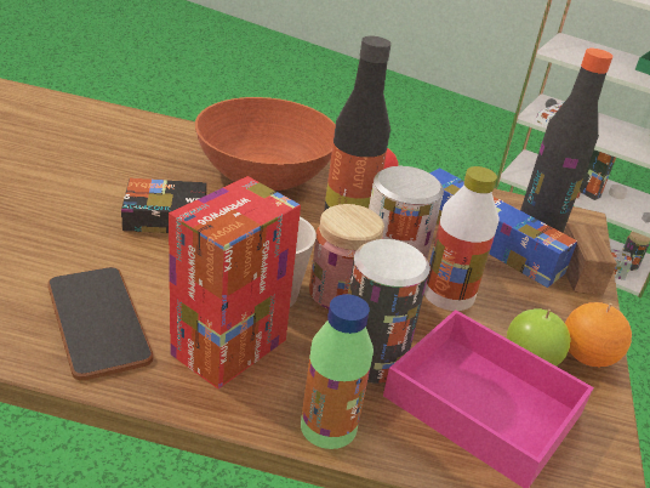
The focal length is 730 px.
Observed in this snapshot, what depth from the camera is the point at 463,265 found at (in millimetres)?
736

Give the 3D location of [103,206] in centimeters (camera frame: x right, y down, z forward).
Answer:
(-25.4, -4.2, 85.5)

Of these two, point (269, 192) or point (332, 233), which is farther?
point (332, 233)

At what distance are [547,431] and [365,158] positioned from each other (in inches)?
13.11

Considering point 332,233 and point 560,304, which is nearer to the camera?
point 332,233

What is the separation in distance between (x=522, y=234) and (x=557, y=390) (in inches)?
8.31

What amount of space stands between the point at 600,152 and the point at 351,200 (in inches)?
72.29

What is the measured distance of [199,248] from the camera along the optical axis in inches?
22.72

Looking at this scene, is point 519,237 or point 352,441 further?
point 519,237

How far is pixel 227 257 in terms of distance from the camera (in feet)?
1.857

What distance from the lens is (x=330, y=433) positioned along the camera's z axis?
0.594 metres

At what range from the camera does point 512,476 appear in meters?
0.595

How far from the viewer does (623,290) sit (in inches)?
97.37

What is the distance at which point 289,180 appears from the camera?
2.875 ft

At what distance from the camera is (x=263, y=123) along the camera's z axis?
39.29 inches

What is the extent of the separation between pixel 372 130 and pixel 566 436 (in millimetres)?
358

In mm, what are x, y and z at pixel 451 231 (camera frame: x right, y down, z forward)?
(126, -13, 723)
